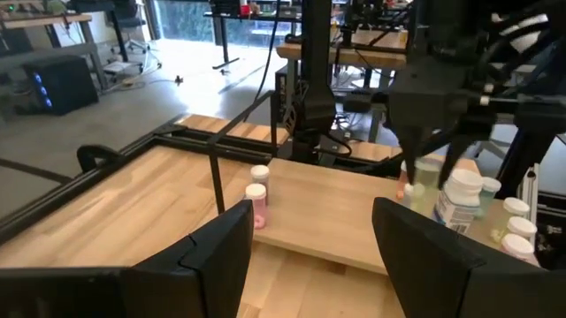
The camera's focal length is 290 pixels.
- the spot at (506, 205) to the spot at (38, 174) dist (meters): 2.56
- camera-to-spot at (59, 287) distance (meters): 0.04
- camera-nearest of the spot at (38, 174) and the spot at (116, 67): spot at (38, 174)
- distance camera to the spot at (70, 112) (meters): 2.88
- sensor-to-spot at (62, 146) distance (meters): 2.31
- measured depth of the spot at (506, 205) (meters): 0.35
